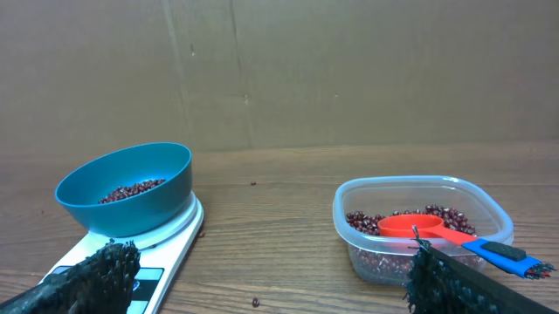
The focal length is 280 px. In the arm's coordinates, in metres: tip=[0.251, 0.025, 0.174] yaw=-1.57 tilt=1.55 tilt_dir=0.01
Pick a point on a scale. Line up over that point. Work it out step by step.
Scale: pixel (163, 244)
Where the gripper would land: below the image
Error right in the image ≈ -0.159 m
Error up in the image ≈ 0.195 m
Image right, in the arm's axes = (cos(yaw), sin(yaw)) = (cos(-1.57), sin(-1.57)) = (0.001, -1.000)
Image up, in the arm's axes = (-sin(yaw), cos(yaw)) = (1.000, 0.001)
Move = error right × image right + error up × image up = -0.159 × (0.001, -1.000) + 0.195 × (1.000, 0.001) = (0.195, 0.159) m
New position = tip + move = (0.251, 0.025) + (0.195, 0.159) = (0.446, 0.184) m
Length of the move = √(0.195² + 0.159²) = 0.252 m
Lined up before moving (within 0.02 m)? 0.252 ≥ 0.02, so no
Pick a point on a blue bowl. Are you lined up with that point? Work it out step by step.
Blue bowl: pixel (120, 218)
Where the gripper would land: below the image
Error right in the image ≈ -0.188 m
Error up in the image ≈ 0.180 m
Image right, in the arm's axes = (cos(yaw), sin(yaw)) = (cos(-1.57), sin(-1.57)) = (0.001, -1.000)
Image up, in the arm's axes = (-sin(yaw), cos(yaw)) = (1.000, 0.001)
Move = error right × image right + error up × image up = -0.188 × (0.001, -1.000) + 0.180 × (1.000, 0.001) = (0.180, 0.188) m
New position = tip + move = (0.251, 0.025) + (0.180, 0.188) = (0.431, 0.213) m
Length of the move = √(0.180² + 0.188²) = 0.260 m
Lined up (within 0.02 m)? 0.260 ≥ 0.02, so no
